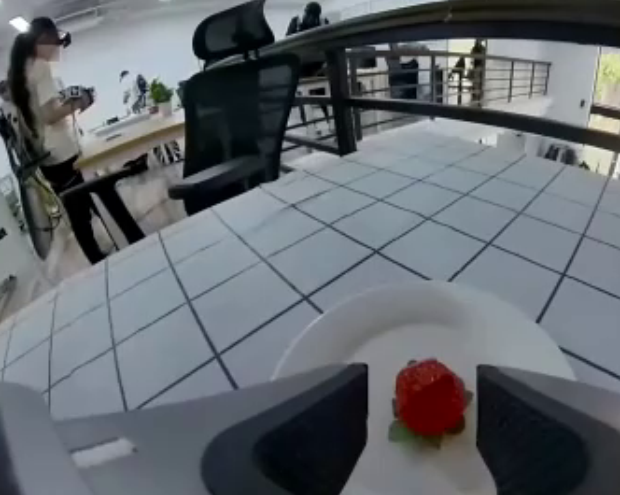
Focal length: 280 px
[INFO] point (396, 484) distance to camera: 10 cm
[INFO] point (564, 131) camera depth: 33 cm
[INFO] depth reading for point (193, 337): 20 cm
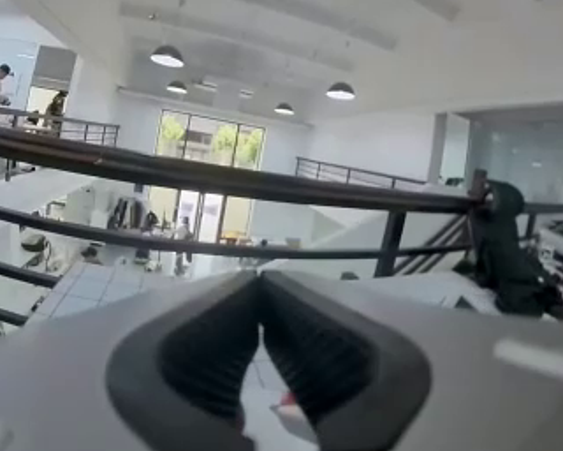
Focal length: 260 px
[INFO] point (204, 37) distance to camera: 461 cm
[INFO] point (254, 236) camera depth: 728 cm
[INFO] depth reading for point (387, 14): 337 cm
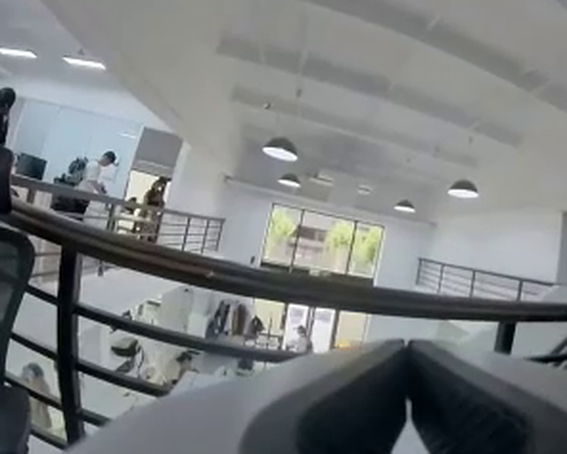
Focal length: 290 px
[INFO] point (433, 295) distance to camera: 79 cm
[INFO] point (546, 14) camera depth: 155 cm
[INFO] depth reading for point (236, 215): 737 cm
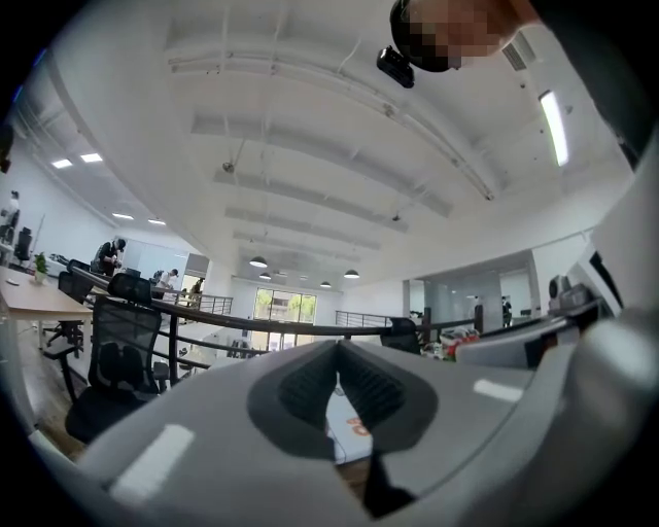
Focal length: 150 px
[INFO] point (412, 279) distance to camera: 478 cm
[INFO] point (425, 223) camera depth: 408 cm
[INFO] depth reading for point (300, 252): 651 cm
